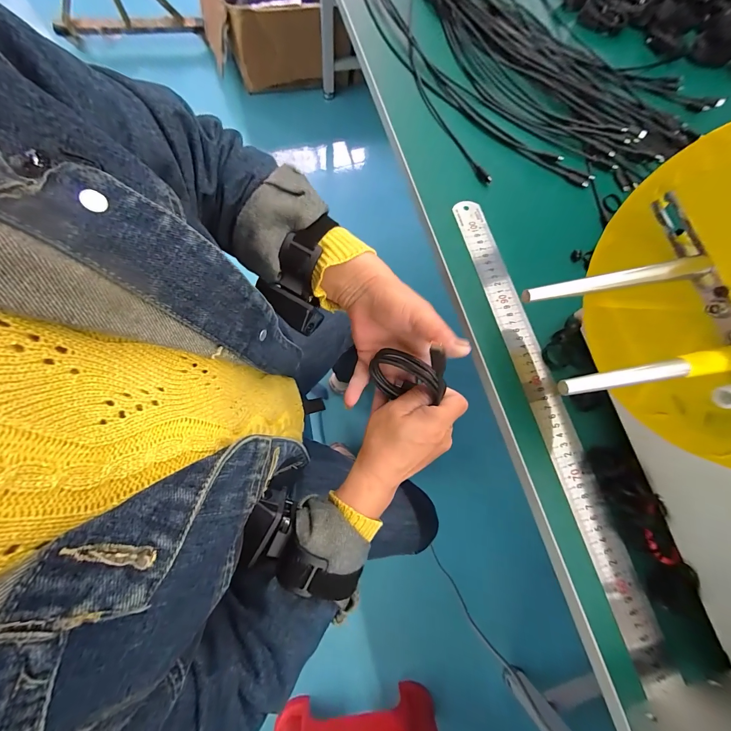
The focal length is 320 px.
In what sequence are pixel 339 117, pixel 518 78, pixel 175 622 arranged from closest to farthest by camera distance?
pixel 175 622
pixel 518 78
pixel 339 117

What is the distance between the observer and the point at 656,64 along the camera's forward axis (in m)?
0.524

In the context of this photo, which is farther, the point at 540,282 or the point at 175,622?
the point at 540,282

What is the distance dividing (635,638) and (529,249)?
1.388 ft

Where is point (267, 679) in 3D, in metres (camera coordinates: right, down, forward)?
(-0.069, 0.222, 0.225)

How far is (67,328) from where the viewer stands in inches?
5.09

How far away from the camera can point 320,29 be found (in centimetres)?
131.3

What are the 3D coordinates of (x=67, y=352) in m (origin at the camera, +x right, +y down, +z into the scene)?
(-0.121, -0.005, 0.129)

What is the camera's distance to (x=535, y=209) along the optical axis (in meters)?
0.430

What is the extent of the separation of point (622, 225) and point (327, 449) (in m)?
0.457

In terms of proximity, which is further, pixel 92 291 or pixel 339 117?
pixel 339 117

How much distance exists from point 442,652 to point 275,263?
1254 mm

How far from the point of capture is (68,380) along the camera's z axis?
0.129m

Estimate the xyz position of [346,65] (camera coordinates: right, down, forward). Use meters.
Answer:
(-0.086, -1.368, 1.451)

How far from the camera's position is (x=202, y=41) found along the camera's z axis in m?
1.477

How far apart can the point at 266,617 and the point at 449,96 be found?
65.1 cm

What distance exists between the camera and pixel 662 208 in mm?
214

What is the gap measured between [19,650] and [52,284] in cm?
11.6

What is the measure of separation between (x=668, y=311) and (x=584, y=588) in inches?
10.06

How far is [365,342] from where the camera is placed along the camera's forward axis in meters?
0.295

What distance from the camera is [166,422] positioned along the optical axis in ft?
0.528

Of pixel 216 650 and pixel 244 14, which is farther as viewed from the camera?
pixel 244 14

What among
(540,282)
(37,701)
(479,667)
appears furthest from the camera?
(479,667)
